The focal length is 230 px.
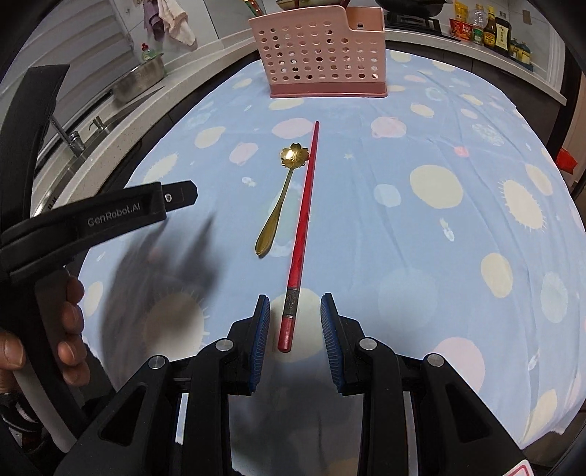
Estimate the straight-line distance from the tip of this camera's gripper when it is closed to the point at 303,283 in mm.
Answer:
20

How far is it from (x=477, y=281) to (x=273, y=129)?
0.849 ft

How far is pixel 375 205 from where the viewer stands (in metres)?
0.164

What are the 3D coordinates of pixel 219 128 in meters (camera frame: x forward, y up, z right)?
(0.284, 0.170, -0.108)

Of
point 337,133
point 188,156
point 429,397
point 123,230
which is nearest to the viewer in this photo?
point 429,397

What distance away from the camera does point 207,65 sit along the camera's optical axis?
423 millimetres

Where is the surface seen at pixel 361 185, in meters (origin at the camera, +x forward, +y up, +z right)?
(0.177, 0.050, 0.055)

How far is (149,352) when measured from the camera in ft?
0.447

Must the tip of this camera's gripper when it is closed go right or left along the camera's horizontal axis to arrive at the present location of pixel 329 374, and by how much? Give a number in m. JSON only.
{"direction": "right", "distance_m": 0.019}

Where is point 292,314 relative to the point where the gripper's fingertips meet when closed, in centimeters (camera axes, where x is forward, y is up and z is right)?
(0.5, -0.5, -0.2)

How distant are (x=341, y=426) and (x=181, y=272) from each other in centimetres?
16.0

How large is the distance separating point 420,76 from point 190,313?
0.516 m

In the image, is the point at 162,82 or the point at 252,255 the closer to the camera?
the point at 252,255

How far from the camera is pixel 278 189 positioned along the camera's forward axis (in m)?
0.193

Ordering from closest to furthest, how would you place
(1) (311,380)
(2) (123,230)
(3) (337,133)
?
1. (2) (123,230)
2. (1) (311,380)
3. (3) (337,133)

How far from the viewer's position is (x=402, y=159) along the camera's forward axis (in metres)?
0.185

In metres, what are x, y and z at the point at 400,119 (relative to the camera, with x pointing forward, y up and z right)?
(0.219, 0.151, 0.126)

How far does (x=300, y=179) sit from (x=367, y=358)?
159 millimetres

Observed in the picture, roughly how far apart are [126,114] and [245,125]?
23.09 inches

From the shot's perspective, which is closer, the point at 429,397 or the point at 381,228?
the point at 429,397

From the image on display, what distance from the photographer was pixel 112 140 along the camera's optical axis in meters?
0.271

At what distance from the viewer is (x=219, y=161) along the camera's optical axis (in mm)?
237

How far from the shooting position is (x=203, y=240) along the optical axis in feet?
0.594

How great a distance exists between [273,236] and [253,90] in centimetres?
33.6

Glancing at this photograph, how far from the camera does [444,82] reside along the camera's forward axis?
10.95 inches

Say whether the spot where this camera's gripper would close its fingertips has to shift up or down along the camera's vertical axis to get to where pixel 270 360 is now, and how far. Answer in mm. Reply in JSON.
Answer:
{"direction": "down", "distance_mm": 31}
